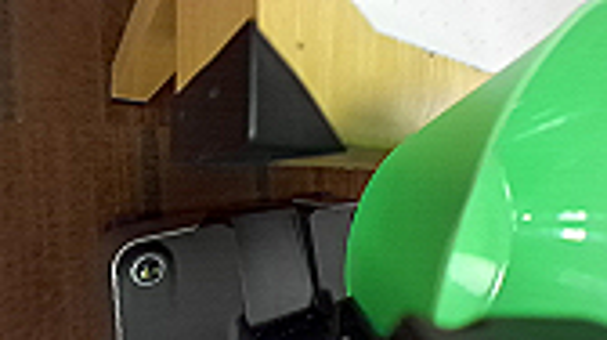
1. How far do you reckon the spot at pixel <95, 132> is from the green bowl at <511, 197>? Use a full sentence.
The distance from the spot at pixel <95, 132> to the green bowl at <511, 197> is 0.869 m.
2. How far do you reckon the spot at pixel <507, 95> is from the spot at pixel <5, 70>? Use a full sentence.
The distance from the spot at pixel <507, 95> to the spot at pixel <5, 70> is 0.954 m.
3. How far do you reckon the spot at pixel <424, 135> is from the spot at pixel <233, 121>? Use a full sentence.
The distance from the spot at pixel <424, 135> to the spot at pixel <233, 121> is 0.090 m.
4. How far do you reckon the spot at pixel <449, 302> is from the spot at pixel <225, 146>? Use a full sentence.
The distance from the spot at pixel <449, 302> to the spot at pixel <225, 146> is 0.147 m.
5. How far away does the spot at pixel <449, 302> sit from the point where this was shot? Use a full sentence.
From the lens, the spot at pixel <449, 302> is about 0.180 m away.
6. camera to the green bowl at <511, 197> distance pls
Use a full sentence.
Measured from the camera, the green bowl at <511, 197> is 0.196 m away.
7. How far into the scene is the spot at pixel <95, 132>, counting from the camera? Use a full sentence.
From the viewpoint of this photo, the spot at pixel <95, 132> is 0.790 m away.
